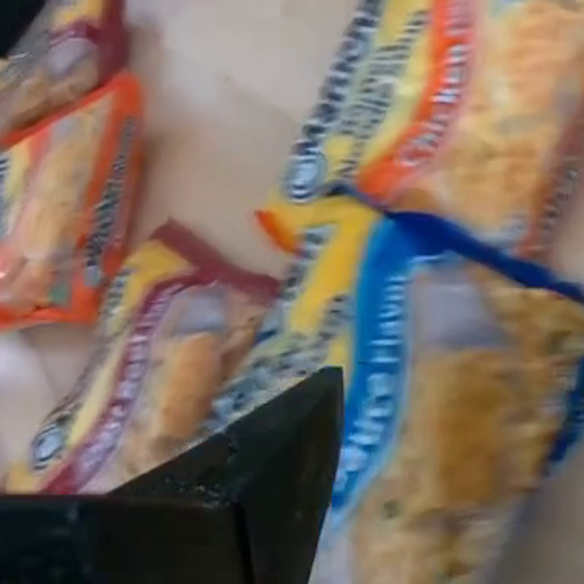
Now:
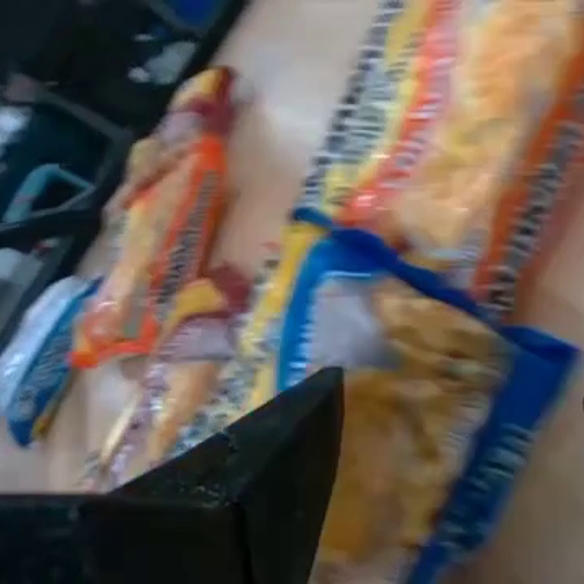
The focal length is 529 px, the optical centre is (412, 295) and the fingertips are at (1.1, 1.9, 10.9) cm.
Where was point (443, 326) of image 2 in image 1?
[556, 312]
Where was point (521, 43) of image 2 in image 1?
[551, 46]
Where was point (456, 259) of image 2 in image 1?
[502, 240]
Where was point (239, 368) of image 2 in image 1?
[297, 343]
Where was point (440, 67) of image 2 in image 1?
[456, 53]
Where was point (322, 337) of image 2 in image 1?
[416, 318]
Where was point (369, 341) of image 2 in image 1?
[475, 323]
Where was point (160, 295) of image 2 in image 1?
[87, 256]
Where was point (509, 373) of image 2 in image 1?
out of view
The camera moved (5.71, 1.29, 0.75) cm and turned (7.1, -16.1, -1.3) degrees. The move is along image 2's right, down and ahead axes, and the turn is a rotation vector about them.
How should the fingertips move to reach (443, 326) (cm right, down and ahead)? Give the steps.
Same point in image 1: (556, 312)
Lens distortion: small
Corrected for the turn = (556, 312) rotated by (-7.1, 16.1, 1.3) degrees = (736, 391)
Shift in x = 736 - 443 = 293 px
Pixels from centre = 736 - 412 = 324 px
Depth = (focal length * move right - pixels from centre * move ahead) / shift = (529 * 5.71 - 324 * 0.75) / 293 = (3020.59 - 243) / 293 = 2777.59 / 293 = 9.5 cm
Right of the camera = (x - centre x) * depth / focal length = (443 - 412) * 9.5 / 529 = 0.6 cm
Down from the camera = (y - centre y) * depth / focal length = (326 - 295) * 9.5 / 529 = 0.6 cm
From the fingertips = (right, down, depth) - fingertips = (0.6, 0.6, 9.5) - (1.1, 1.9, 10.9) = (-0.5, -1.3, -1.4) cm
Between the fingers? maybe
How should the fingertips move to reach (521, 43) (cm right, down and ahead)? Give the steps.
Same point in image 1: (551, 46)
Lens distortion: small
Corrected for the turn = (551, 46) rotated by (-7.1, 16.1, 1.3) degrees = (721, 103)
Shift in x = 721 - 521 = 200 px
Pixels from centre = 721 - 412 = 309 px
Depth = (focal length * move right - pixels from centre * move ahead) / shift = (529 * 5.71 - 309 * 0.75) / 200 = (3020.59 - 231.75) / 200 = 2788.84 / 200 = 13.9 cm
Right of the camera = (x - centre x) * depth / focal length = (521 - 412) * 13.9 / 529 = 2.9 cm
Down from the camera = (y - centre y) * depth / focal length = (43 - 295) * 13.9 / 529 = -6.6 cm
From the fingertips = (right, down, depth) - fingertips = (2.9, -6.6, 13.9) - (1.1, 1.9, 10.9) = (1.8, -8.5, 3.0) cm
Between the fingers? no
